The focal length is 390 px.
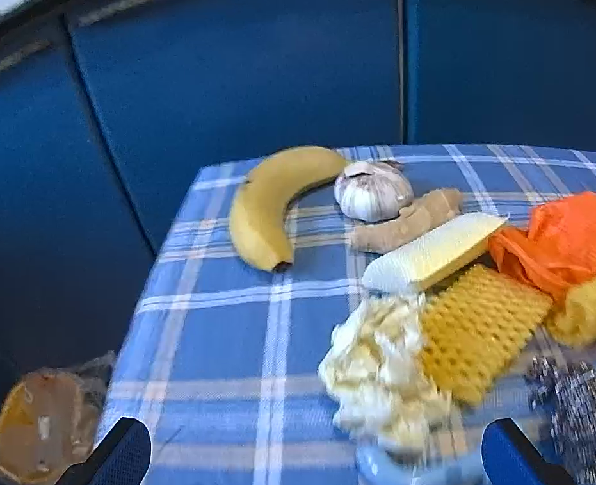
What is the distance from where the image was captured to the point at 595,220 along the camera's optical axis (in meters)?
0.186

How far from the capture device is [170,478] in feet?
0.503

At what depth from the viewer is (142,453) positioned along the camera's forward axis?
0.093m

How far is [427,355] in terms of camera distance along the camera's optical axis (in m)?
0.173

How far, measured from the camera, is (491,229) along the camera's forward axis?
0.671 feet

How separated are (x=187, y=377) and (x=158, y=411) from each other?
2.5 centimetres

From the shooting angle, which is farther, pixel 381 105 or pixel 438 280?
pixel 381 105

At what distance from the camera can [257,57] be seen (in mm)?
428

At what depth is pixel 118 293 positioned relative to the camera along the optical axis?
22.35 inches

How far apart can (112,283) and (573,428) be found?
0.588m

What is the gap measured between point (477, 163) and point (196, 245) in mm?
254

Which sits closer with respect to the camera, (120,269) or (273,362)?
(273,362)

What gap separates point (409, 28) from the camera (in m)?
0.437

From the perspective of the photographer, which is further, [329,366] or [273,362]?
[273,362]

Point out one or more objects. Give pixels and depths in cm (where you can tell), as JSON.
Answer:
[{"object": "yellow foam net", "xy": [483, 331]}, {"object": "steel wool scourer", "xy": [591, 421], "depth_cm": 11.4}, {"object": "clear plastic bag", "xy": [41, 427]}, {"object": "cream-and-white sponge", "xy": [431, 253], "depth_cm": 19.7}, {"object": "garlic bulb", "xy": [372, 189], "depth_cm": 26.6}, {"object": "pale blue handle", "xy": [417, 475], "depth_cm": 13.3}]

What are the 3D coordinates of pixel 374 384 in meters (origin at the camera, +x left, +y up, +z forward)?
(-0.029, -0.053, 0.140)

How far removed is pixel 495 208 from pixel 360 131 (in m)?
0.279

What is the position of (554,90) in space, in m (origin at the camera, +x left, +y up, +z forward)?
(-0.410, 0.272, 0.519)
